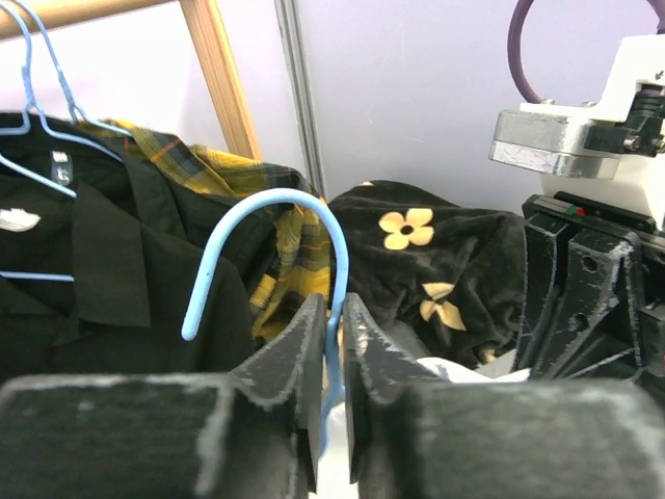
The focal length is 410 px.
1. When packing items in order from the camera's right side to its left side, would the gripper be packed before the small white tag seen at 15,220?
yes
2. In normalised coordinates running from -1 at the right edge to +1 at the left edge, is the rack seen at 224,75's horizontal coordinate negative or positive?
positive
